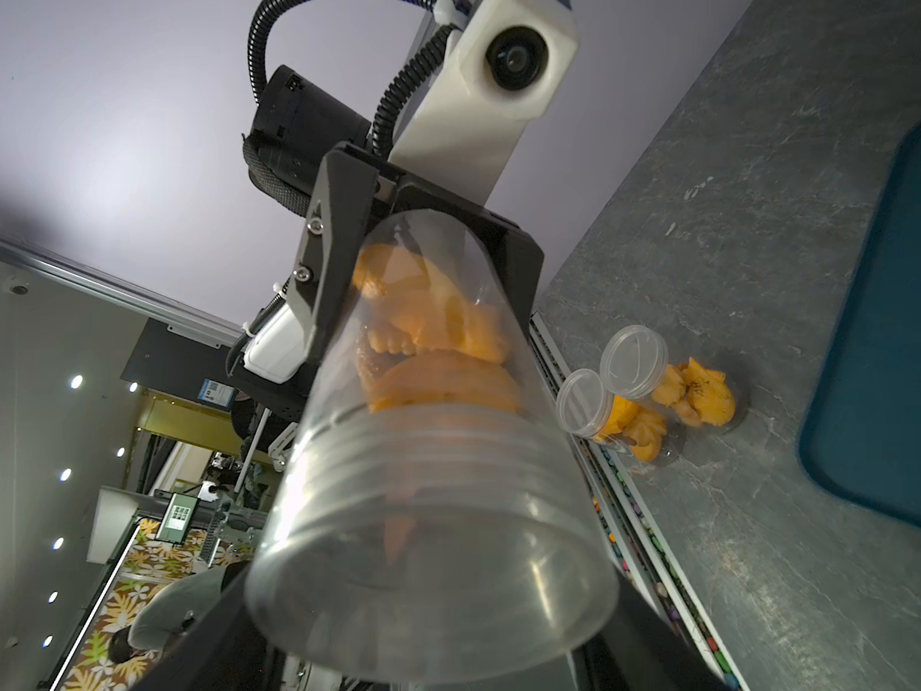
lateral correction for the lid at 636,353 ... right
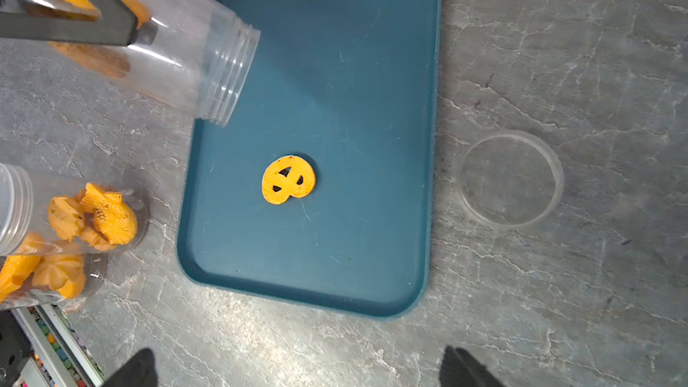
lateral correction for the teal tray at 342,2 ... right
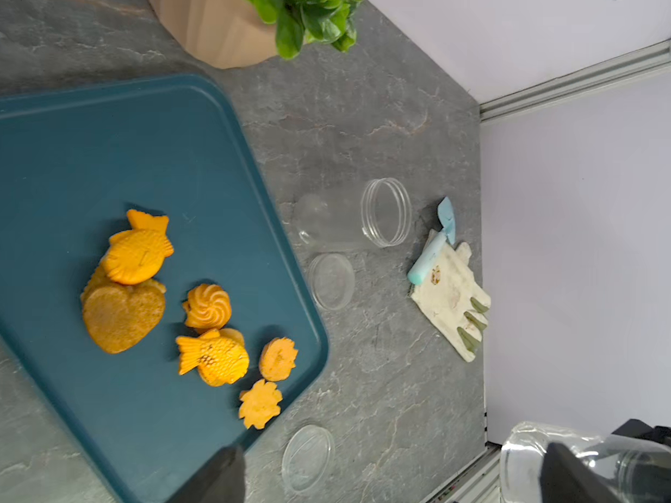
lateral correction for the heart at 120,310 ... left
